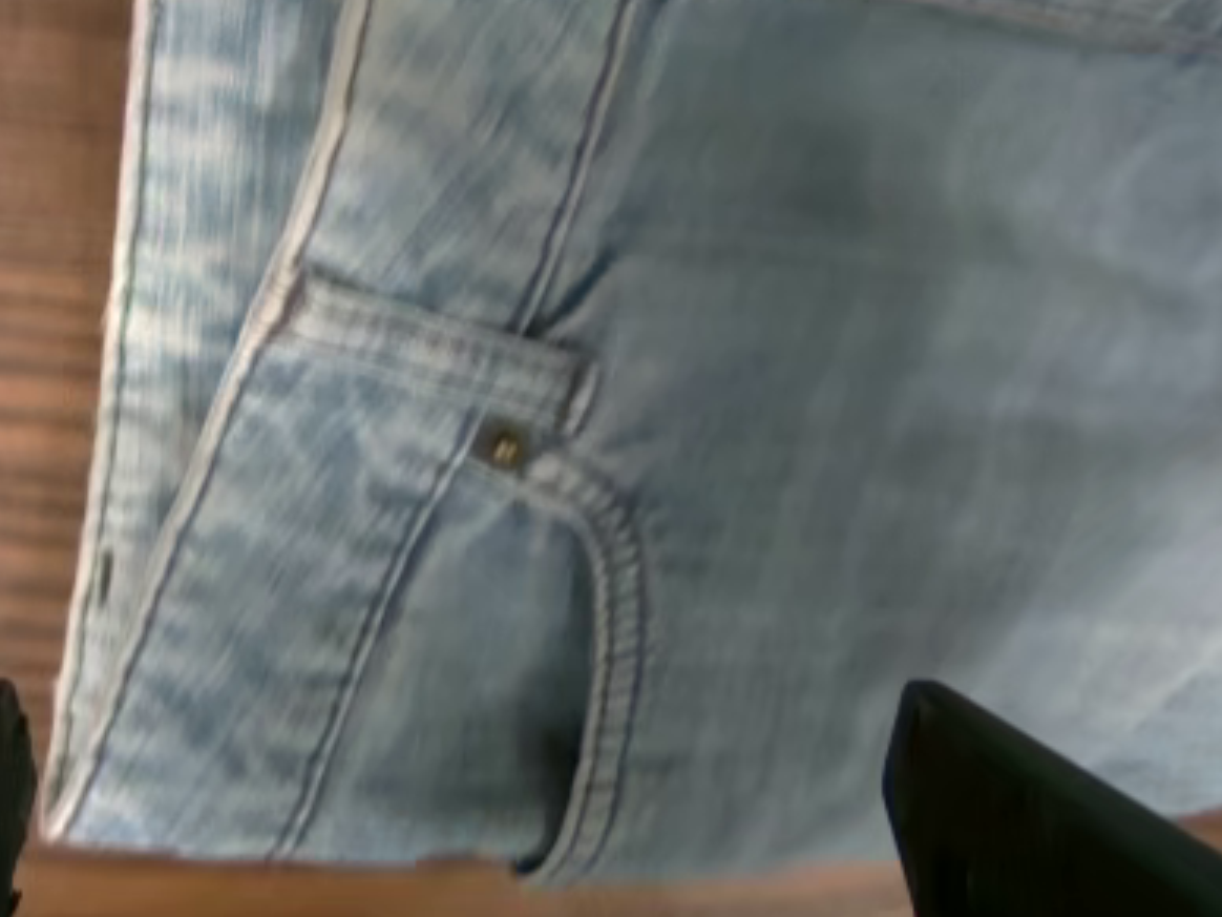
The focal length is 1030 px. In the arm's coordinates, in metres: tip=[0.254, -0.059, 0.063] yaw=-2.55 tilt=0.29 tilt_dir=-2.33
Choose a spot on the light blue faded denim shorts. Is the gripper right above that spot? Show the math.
Light blue faded denim shorts: at (792, 304)
Going straight down, the gripper lands at: (337, 428)
Gap right in the image ≈ 0.078 m
Gap up in the image ≈ 0.012 m
Image right, in the arm's axes = (cos(yaw), sin(yaw)) = (cos(-2.55), sin(-2.55)) = (-0.830, -0.558)
Image up, in the arm's axes = (-sin(yaw), cos(yaw)) = (0.558, -0.830)
Move = gap right × image right + gap up × image up = 0.078 × (-0.830, -0.558) + 0.012 × (0.558, -0.830) = (-0.058, -0.053) m
Goal = tip + move = (0.254, -0.059) + (-0.058, -0.053) = (0.196, -0.112) m
Distance to move = √((-0.058)² + (-0.053)²) = 0.079 m
Lined up (within 0.02 m)? 0.079 ≥ 0.02, so no
